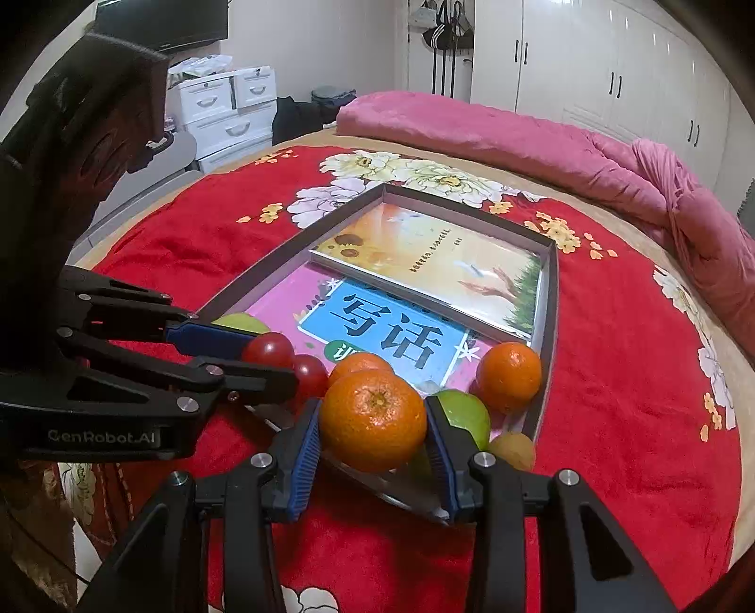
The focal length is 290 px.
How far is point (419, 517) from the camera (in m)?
0.130
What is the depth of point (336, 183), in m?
0.385
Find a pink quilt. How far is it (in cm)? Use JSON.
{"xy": [543, 145], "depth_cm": 48.4}
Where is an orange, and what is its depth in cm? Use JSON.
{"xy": [373, 420], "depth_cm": 9.6}
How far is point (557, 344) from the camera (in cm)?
20.3
